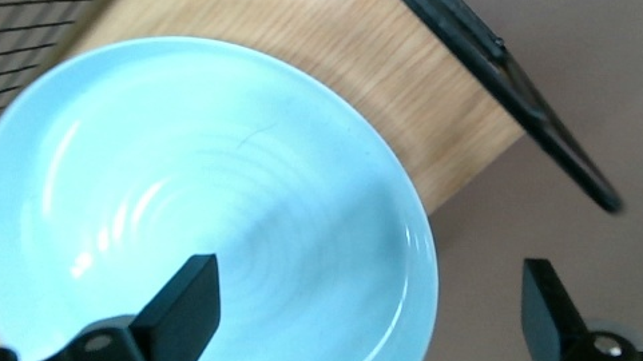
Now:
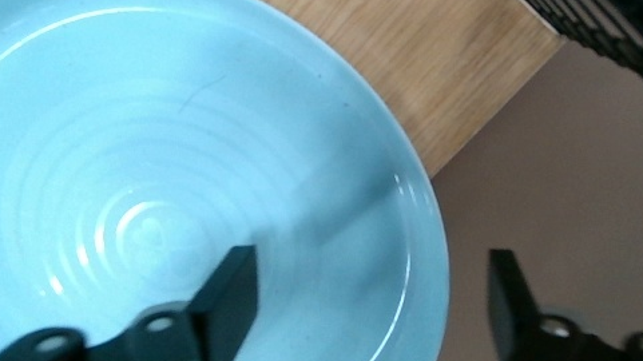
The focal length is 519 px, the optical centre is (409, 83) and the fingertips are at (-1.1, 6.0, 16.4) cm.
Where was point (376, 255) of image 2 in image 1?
[380, 273]
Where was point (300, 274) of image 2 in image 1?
[319, 282]
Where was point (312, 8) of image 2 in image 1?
[345, 78]
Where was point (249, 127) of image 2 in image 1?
[290, 166]
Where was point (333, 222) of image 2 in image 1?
[349, 244]
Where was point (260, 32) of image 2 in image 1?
[304, 93]
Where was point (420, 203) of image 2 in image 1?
[418, 236]
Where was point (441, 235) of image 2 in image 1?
[434, 263]
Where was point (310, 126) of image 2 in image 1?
[338, 167]
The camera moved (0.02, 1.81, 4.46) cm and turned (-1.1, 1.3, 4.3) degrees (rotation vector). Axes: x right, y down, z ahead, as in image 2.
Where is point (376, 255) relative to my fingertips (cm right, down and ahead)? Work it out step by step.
Match in image 1: (380, 273)
Lens distortion: small
With the camera's turn undone = (380, 273) rotated by (1.1, -1.3, -4.3) degrees = (382, 264)
Disparity in y = 264 − 255 = 9 px, too small to triangulate
Depth by eye ≈ 16.7 cm
Right of the camera = (x − centre x) × depth ÷ focal length = (376 − 409) × 16.7 ÷ 519 = -1.1 cm
Down from the camera = (y − centre y) × depth ÷ focal length = (255 − 83) × 16.7 ÷ 519 = 5.5 cm
Offset = (right, down, depth) − fingertips = (-1.1, 5.5, 16.7) − (-1.1, 6.0, 16.4) = (0.0, -0.5, 0.3) cm
Between the fingers? yes
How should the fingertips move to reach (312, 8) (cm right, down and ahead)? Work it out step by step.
Match in image 1: (345, 78)
Lens distortion: small
With the camera's turn undone = (345, 78) rotated by (1.1, -1.3, -4.3) degrees = (332, 73)
Disparity in y = 73 − 8 = 65 px
Pixels from centre = 73 − 83 = -10 px
Depth = (focal length × move down − pixels from centre × move ahead) ÷ disparity = (519 × 1.81 − (-10) × 4.46) ÷ 65 = (939.39 − (-44.6)) ÷ 65 = 983.99 ÷ 65 = 15.1 cm
Right of the camera = (x − centre x) × depth ÷ focal length = (312 − 409) × 15.1 ÷ 519 = -2.8 cm
Down from the camera = (y − centre y) × depth ÷ focal length = (8 − 83) × 15.1 ÷ 519 = -2.2 cm
Offset = (right, down, depth) − fingertips = (-2.8, -2.2, 15.1) − (-1.1, 6.0, 16.4) = (-1.7, -8.2, -1.3) cm
Between the fingers? no
